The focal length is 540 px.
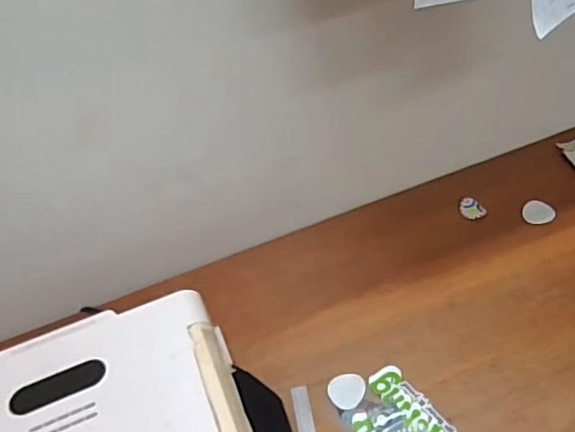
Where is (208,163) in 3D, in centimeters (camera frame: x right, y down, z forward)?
(-14.2, -9.5, 105.6)

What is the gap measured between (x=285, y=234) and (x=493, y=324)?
0.48m

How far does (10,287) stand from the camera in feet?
3.34

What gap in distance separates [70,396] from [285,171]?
0.58 meters

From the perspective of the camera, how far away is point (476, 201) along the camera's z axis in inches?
42.65

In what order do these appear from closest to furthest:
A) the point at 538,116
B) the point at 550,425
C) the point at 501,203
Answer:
the point at 550,425, the point at 501,203, the point at 538,116

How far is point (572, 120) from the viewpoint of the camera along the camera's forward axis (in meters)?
1.50

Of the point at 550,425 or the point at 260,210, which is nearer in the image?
the point at 550,425

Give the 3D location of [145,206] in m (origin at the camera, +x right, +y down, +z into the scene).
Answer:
(-0.252, -0.014, 1.034)

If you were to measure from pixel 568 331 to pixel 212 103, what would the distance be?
0.74 meters

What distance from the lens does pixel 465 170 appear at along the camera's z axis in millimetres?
1183

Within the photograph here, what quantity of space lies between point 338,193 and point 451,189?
0.24 meters

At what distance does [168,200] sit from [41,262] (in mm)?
238

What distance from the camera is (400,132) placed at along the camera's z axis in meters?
1.14

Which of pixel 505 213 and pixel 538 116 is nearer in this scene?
pixel 505 213

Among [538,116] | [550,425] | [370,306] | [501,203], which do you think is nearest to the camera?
[550,425]

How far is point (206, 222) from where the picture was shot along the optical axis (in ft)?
3.61

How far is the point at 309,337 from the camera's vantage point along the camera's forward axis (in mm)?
943

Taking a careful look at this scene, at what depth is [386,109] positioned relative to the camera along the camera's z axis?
1.12 meters

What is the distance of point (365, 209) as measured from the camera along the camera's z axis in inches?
45.35

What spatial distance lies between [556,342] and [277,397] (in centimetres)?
47.1

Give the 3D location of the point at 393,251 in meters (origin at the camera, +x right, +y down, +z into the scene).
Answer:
(0.208, 0.070, 1.042)
